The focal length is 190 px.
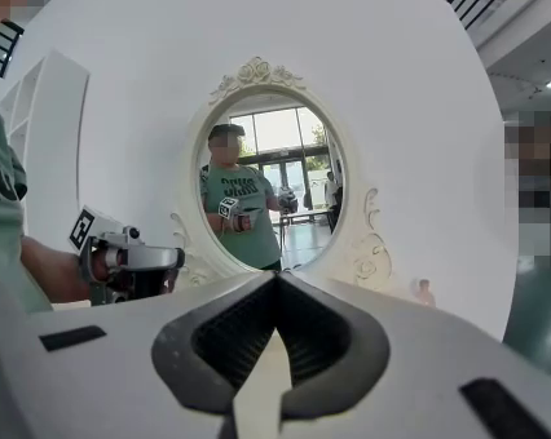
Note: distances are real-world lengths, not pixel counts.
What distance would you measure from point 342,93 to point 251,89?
0.282 meters

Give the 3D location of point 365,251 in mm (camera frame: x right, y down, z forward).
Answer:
(261, 99, 554)

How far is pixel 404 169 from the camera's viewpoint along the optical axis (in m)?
0.508

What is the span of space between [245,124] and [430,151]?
1.980 ft

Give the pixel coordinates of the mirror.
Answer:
(268, 174)

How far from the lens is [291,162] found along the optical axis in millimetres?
583

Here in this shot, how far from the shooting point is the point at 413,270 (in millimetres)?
545

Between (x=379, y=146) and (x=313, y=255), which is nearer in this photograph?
(x=379, y=146)

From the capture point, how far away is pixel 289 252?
2.026 feet

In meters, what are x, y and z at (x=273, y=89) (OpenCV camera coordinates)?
(-0.005, -0.396, 0.514)

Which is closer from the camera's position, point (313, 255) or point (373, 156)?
point (373, 156)

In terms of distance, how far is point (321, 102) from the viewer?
494 mm

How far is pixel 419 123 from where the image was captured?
0.487 m

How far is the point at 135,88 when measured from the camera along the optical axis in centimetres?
53.9

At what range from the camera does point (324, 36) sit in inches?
18.23

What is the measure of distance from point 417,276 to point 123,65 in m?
1.366

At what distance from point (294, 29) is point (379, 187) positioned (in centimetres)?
60.3
